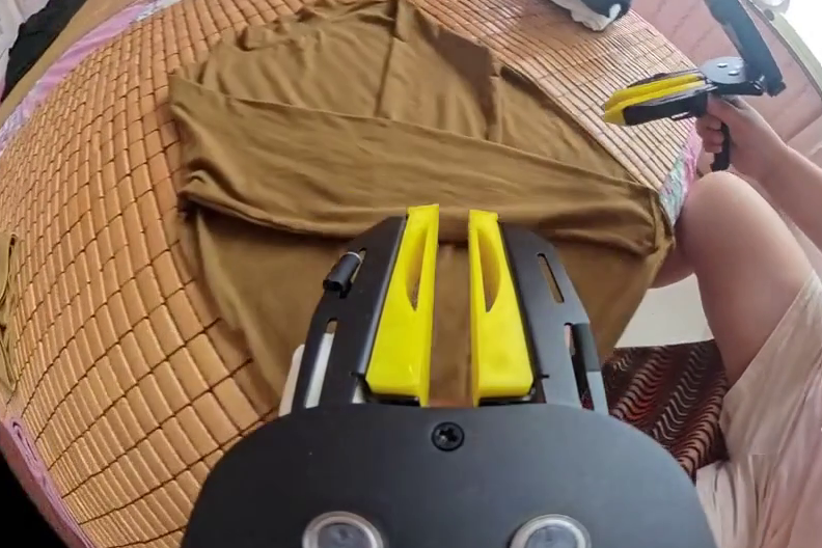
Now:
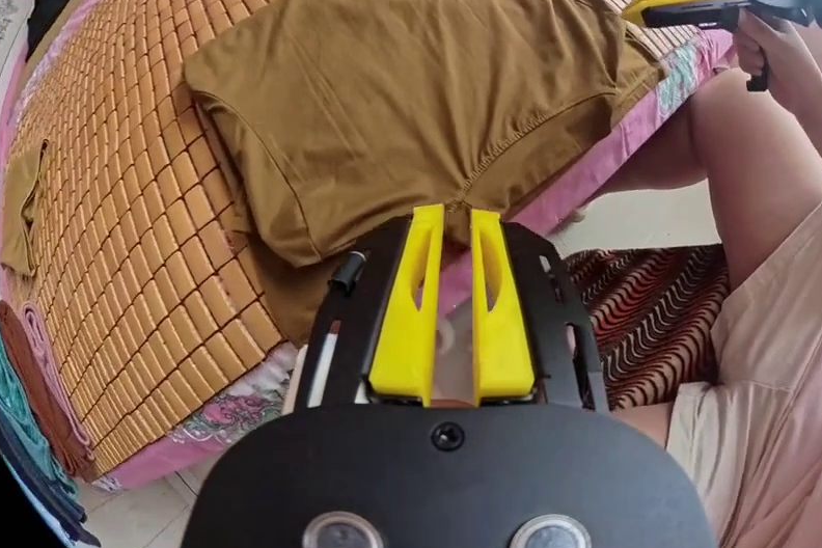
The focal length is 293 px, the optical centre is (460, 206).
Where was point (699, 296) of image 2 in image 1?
[702, 400]
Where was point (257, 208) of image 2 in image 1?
hidden
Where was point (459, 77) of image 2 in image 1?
hidden
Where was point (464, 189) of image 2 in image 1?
hidden
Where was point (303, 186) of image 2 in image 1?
hidden
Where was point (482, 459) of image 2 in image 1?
on the gripper
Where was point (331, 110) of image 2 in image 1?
hidden
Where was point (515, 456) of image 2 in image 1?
on the gripper
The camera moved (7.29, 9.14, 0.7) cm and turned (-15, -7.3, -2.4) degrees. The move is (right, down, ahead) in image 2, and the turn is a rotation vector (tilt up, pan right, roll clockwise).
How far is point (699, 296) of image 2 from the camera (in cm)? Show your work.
Match in image 1: (702, 400)
Lens distortion: too large to triangulate
Estimated depth ≈ 28.0 cm
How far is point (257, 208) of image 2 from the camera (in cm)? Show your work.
Match in image 1: hidden, so can't triangulate
Estimated depth ≈ 18.3 cm
